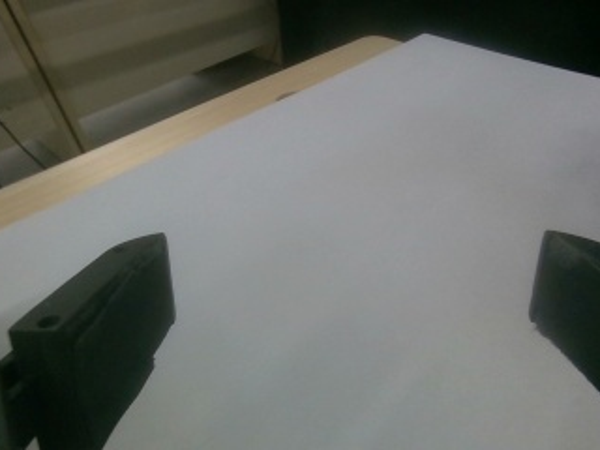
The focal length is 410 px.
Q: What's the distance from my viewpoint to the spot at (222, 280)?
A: Roughly 0.284 m
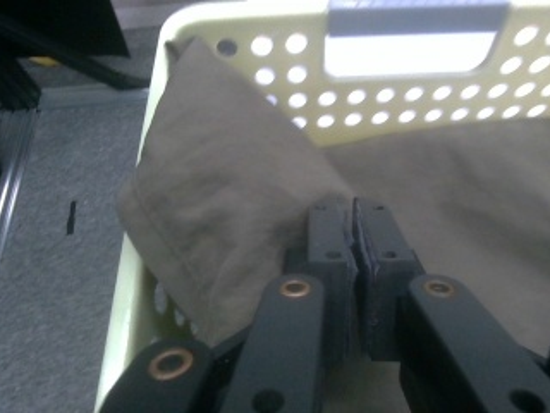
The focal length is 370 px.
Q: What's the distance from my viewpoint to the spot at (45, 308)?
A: Roughly 0.870 m
